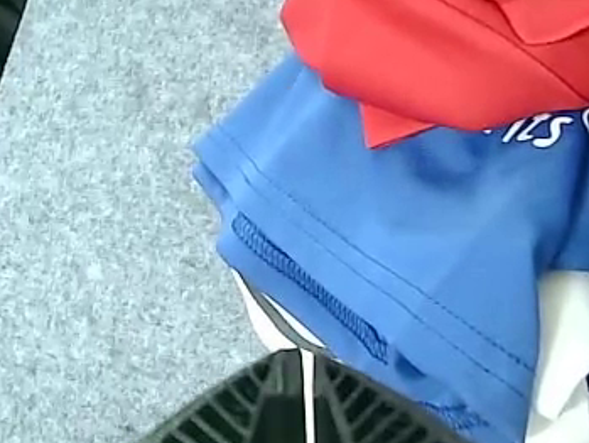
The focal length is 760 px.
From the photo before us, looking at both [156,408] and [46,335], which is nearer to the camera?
[156,408]

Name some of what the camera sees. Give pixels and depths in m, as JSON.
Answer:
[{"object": "white shirt", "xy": [564, 408], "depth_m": 0.211}, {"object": "blue shirt", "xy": [486, 257], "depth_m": 0.203}]

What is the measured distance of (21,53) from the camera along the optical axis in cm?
44.0

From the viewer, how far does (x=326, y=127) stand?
282 millimetres

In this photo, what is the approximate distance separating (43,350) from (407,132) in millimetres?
231

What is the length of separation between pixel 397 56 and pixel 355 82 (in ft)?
0.054

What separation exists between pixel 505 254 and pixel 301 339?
105mm

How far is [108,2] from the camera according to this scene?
0.414 meters

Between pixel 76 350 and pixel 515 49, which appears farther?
pixel 76 350

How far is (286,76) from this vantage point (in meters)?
0.334

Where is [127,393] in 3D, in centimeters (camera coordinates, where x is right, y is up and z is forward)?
(-7.8, -8.1, 36.3)

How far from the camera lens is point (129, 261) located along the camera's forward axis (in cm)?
37.7

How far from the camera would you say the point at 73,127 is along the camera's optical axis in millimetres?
410

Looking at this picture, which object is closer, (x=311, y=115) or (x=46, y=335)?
(x=311, y=115)

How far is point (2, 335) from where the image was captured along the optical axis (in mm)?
407

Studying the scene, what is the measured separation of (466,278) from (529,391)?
0.034m

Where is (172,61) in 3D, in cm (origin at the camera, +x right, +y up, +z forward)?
(-6.0, 7.9, 38.6)

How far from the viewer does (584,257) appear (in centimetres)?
20.4
